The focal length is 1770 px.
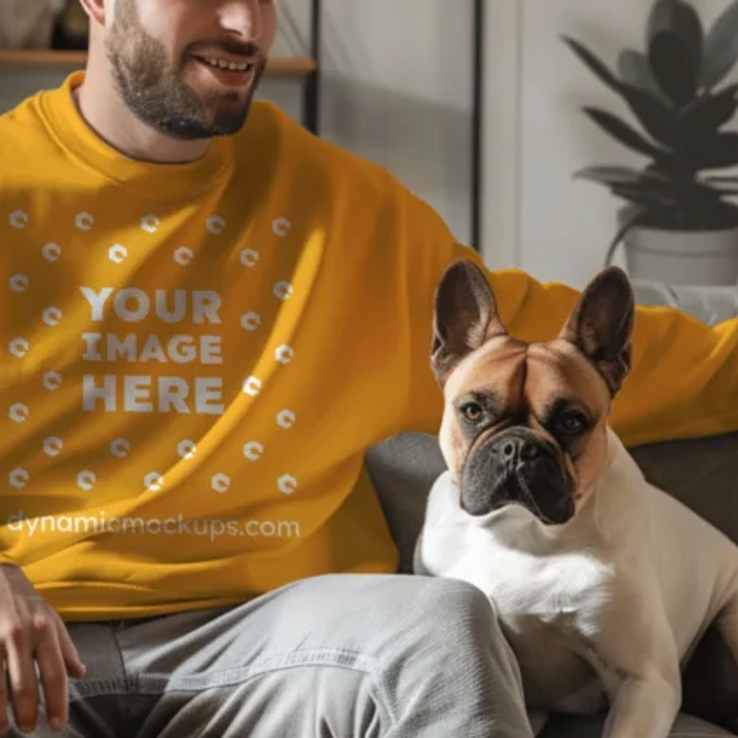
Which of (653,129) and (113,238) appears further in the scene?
(653,129)

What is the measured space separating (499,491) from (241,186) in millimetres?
502

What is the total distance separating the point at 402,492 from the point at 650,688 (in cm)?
52

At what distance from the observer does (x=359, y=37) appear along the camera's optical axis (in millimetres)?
3694

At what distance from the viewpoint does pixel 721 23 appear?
146 inches

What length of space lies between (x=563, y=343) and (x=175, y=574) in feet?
1.54

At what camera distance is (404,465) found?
2204 mm

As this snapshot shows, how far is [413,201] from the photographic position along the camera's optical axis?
2088 millimetres

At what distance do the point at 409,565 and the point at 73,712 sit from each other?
1.91 feet

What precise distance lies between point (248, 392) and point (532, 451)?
0.33m

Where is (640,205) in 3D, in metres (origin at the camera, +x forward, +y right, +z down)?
(3.70, 0.56, -0.34)

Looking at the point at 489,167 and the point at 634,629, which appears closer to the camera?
the point at 634,629

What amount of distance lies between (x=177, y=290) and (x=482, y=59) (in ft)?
6.07

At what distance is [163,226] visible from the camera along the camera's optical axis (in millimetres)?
1960

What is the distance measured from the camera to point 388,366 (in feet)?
6.54

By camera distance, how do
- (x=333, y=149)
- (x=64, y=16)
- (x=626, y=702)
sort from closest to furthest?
(x=626, y=702) → (x=333, y=149) → (x=64, y=16)

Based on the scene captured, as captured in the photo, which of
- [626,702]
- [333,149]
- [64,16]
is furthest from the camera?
[64,16]

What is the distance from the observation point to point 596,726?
185cm

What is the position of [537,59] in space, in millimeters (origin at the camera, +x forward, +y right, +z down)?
(3686, 351, -642)

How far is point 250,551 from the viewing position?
1873 mm

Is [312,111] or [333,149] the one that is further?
[312,111]

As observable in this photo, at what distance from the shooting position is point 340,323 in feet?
6.43

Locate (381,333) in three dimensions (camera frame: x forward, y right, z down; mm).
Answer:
(1996, 15, -40)
